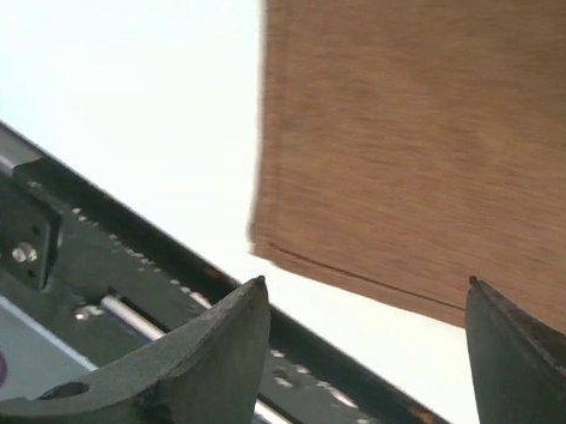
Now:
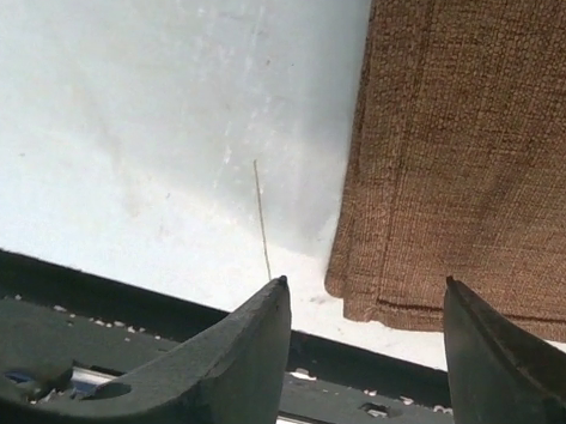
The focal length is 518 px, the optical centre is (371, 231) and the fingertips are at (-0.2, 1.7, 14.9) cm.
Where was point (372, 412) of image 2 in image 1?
[278, 380]
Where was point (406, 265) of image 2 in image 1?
[285, 215]
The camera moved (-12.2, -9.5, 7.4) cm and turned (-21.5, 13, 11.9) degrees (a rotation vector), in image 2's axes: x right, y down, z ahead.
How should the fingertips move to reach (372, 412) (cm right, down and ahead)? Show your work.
Match in image 1: (278, 380)
Lens distortion: small
Corrected for the turn = (278, 380) rotated by (21.5, -13, -11.9) degrees = (170, 214)
Disparity in x = 170 − 372 = -202 px
Pixels from centre = 170 − 371 = -201 px
Depth = (focal length × move right − pixels from centre × move ahead) / disparity = (518 × (-12.2) − (-201) × 7.4) / (-202) = (-6319.6 − (-1487.4)) / (-202) = -4832.2 / (-202) = 23.9 cm
Right of the camera = (x − centre x) × depth / focal length = (372 − 371) × 23.9 / 518 = 0.0 cm
Down from the camera = (y − centre y) × depth / focal length = (412 − 231) × 23.9 / 518 = 8.4 cm
Offset = (right, down, depth) − fingertips = (0.0, 8.4, 23.9) − (-0.2, 1.7, 14.9) = (0.2, 6.7, 9.0) cm
Between the fingers? no
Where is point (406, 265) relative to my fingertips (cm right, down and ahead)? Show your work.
Match in image 1: (285, 215)
Lens distortion: small
Corrected for the turn = (285, 215) rotated by (21.5, -13, -11.9) degrees = (119, 36)
Disparity in x = 119 − 406 = -287 px
Pixels from centre = 119 − 371 = -252 px
Depth = (focal length × move right − pixels from centre × move ahead) / disparity = (518 × (-12.2) − (-252) × 7.4) / (-287) = (-6319.6 − (-1864.8)) / (-287) = -4454.8 / (-287) = 15.5 cm
Right of the camera = (x − centre x) × depth / focal length = (406 − 371) × 15.5 / 518 = 1.0 cm
Down from the camera = (y − centre y) × depth / focal length = (265 − 231) × 15.5 / 518 = 1.0 cm
Offset = (right, down, depth) − fingertips = (1.0, 1.0, 15.5) − (-0.2, 1.7, 14.9) = (1.2, -0.7, 0.6) cm
Between the fingers? maybe
